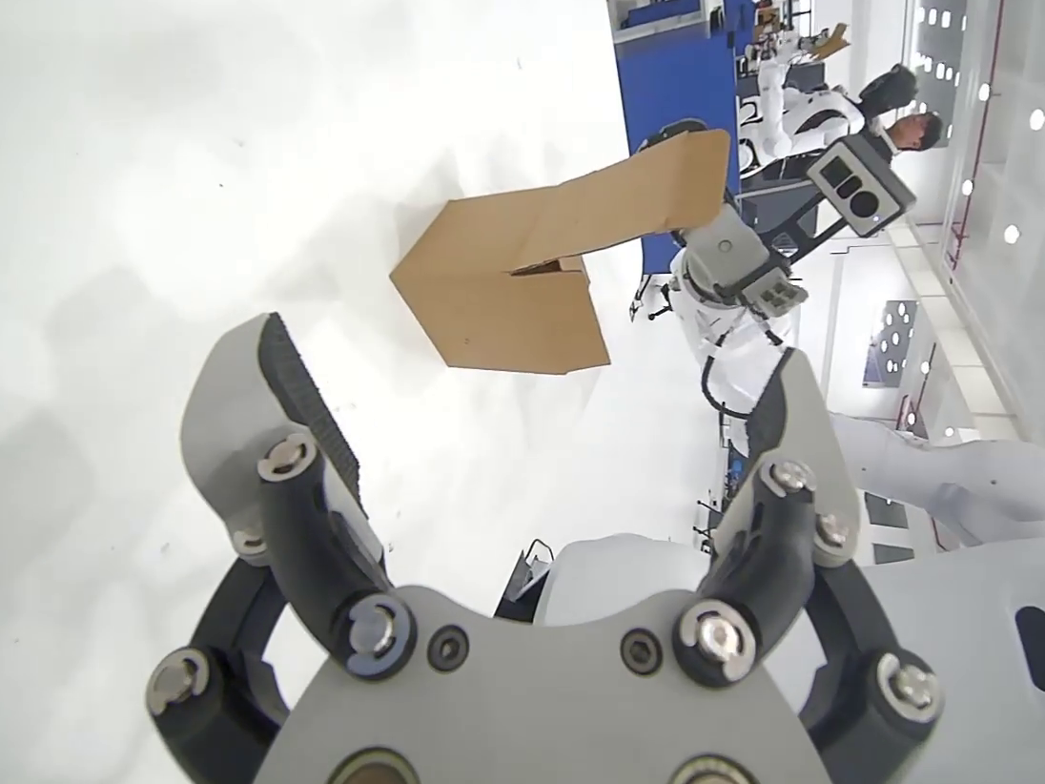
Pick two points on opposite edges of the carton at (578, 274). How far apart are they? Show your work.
True size ≈ 10.4 cm
Edge pixels: (553, 186), (604, 365)
Size in pixels = √((604 - 553)² + (365 - 186)²) = 186 px
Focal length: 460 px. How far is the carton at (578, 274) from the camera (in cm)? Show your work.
Distance = focal length × true size / size in pixels = 460 × 10.4 / 186 = 25.7 cm
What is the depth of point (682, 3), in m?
2.54
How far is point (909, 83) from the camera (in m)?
1.98
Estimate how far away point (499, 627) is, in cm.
6.1
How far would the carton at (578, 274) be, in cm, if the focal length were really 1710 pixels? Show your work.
Distance = focal length × true size / size in pixels = 1710 × 10.4 / 186 = 95.6 cm
